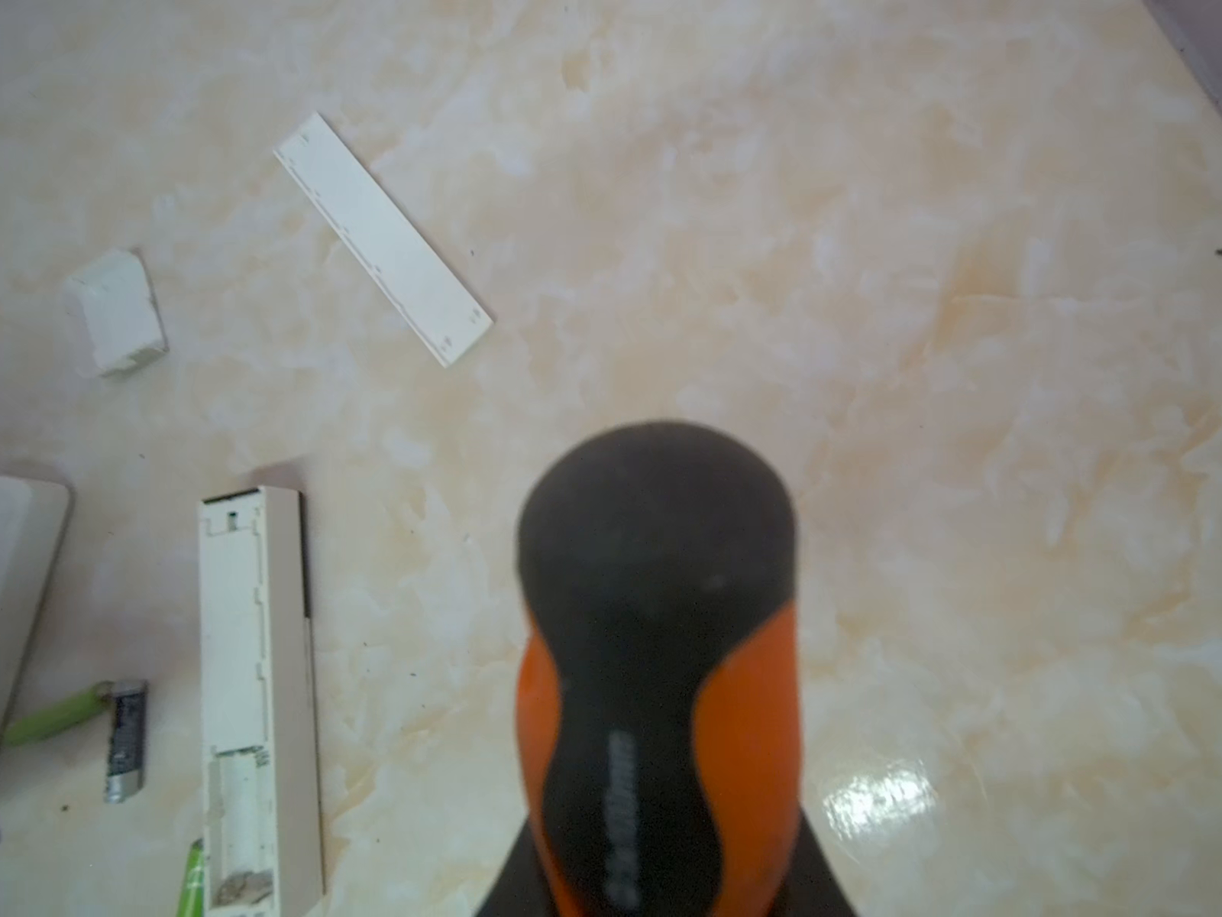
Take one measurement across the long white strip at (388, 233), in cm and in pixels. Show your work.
Actual span ≈ 2.9 cm
Endpoints: (358, 259), (406, 219)
Apparent span = √((406 - 358)² + (259 - 219)²) = 62 px
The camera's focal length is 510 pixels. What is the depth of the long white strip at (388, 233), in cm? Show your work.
Distance from the camera = focal length × actual span / apparent span = 510 × 2.9 / 62 = 23.9 cm
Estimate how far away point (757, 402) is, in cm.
21.3
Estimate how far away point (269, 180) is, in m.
0.260
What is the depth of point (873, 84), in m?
0.232
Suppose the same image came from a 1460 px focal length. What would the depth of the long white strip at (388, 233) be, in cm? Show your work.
Distance from the camera = focal length × actual span / apparent span = 1460 × 2.9 / 62 = 68.3 cm
